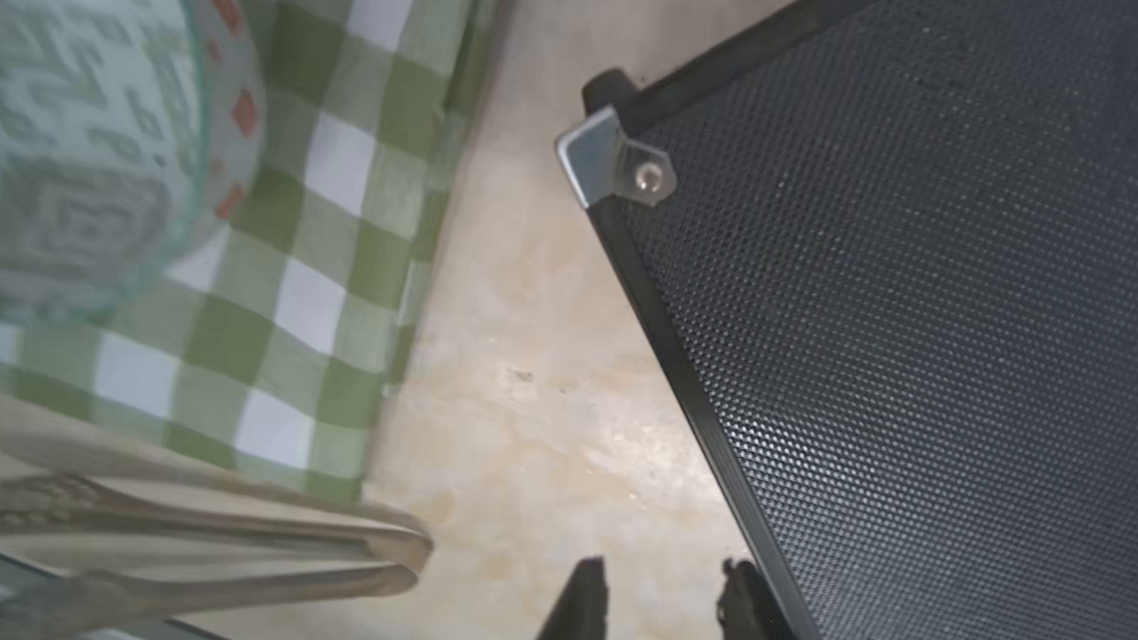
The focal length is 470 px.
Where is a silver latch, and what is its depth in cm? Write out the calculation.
Pixel: (609, 164)
Endpoints: (574, 192), (646, 144)
Size in the image = √((646 − 574)² + (192 − 144)²) = 87 px
True size ≈ 1.8 cm
Depth = focal length × true size / size in the image = 470 × 1.8 / 87 = 9.7 cm
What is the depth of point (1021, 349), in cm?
11.5
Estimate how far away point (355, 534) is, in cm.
20.0
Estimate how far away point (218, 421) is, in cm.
16.5
